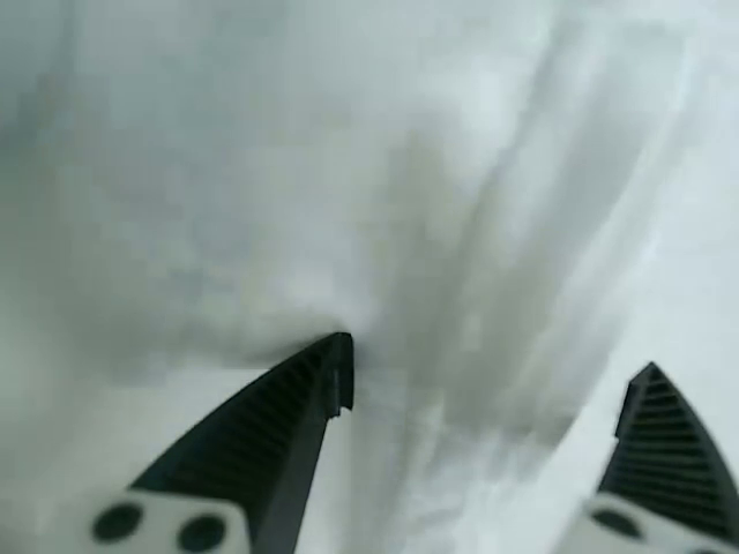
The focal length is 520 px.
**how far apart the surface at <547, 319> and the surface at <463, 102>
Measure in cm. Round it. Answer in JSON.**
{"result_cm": 5}

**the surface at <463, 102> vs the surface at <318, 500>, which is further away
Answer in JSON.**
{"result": "surface at <318, 500>"}

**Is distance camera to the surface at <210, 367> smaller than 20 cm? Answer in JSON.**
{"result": true}

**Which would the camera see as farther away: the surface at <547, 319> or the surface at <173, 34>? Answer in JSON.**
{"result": "surface at <547, 319>"}

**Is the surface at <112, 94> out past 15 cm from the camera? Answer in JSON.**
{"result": false}

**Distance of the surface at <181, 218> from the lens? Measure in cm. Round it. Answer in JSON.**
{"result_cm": 12}

